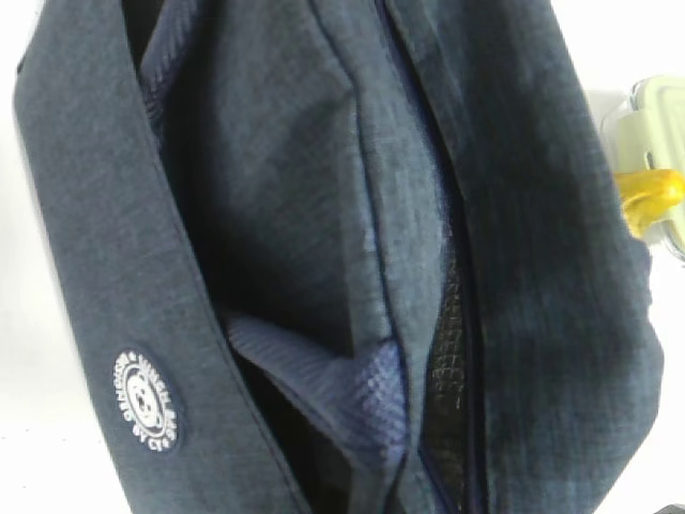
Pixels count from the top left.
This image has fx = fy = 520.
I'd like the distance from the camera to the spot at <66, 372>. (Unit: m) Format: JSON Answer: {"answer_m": 0.295}
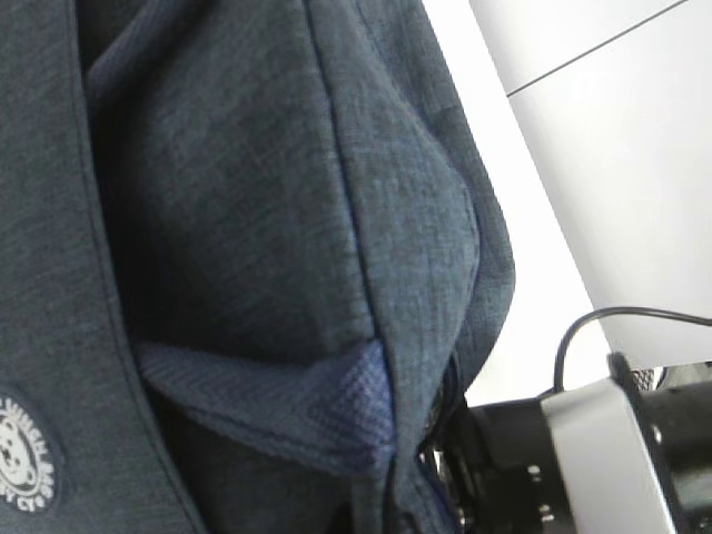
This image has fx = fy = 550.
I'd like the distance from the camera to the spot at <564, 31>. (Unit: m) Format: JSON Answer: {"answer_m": 0.678}
